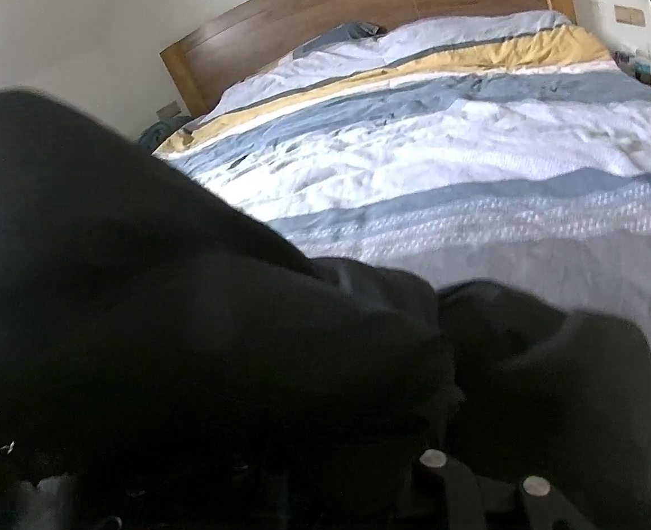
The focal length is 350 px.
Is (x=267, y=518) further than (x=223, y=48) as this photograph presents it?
No

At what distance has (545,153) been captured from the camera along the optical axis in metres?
0.35

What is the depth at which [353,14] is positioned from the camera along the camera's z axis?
1.15 metres

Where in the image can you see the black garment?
[161,318]

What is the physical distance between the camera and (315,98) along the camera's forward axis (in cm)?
99.3

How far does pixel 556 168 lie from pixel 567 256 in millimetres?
154

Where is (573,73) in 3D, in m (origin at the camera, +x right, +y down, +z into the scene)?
(0.642, -0.534, 0.635)

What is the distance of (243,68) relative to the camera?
4.647 ft

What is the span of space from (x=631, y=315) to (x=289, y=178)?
0.49 meters

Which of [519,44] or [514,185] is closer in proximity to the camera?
[514,185]

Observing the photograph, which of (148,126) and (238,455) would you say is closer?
(238,455)

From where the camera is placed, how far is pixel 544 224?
267 mm

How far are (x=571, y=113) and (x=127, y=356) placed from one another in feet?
2.12

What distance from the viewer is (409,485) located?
66mm

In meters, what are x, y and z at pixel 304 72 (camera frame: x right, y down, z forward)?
(-0.080, -0.715, 1.136)

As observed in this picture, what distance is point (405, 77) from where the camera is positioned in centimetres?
88.0

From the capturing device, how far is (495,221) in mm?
294

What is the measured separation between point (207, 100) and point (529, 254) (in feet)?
5.72
